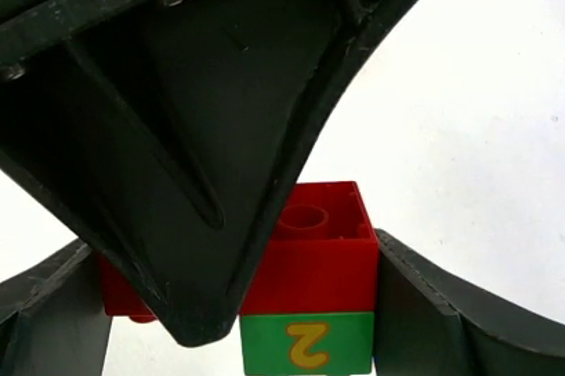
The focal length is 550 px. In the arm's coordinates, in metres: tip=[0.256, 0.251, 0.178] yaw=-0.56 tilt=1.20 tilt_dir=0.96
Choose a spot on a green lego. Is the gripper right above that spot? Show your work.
Green lego: pixel (283, 344)
Where the gripper would land: (237, 238)
Offset right in the picture ≈ 0.009 m
Offset up in the picture ≈ -0.028 m
Picture right, in the arm's axes = (cos(yaw), sin(yaw)) = (cos(-0.56), sin(-0.56)) = (0.847, -0.531)
Picture up, in the arm's axes = (-sin(yaw), cos(yaw)) = (0.531, 0.847)
Move = offset right × picture right + offset up × picture up = 0.009 × (0.847, -0.531) + (-0.028) × (0.531, 0.847) = (-0.007, -0.028) m
New position = tip + move = (0.256, 0.251) + (-0.007, -0.028) = (0.249, 0.223) m
Length of the move = √((-0.007)² + (-0.028)²) = 0.029 m
Lined up (within 0.02 m)? 0.029 ≥ 0.02, so no
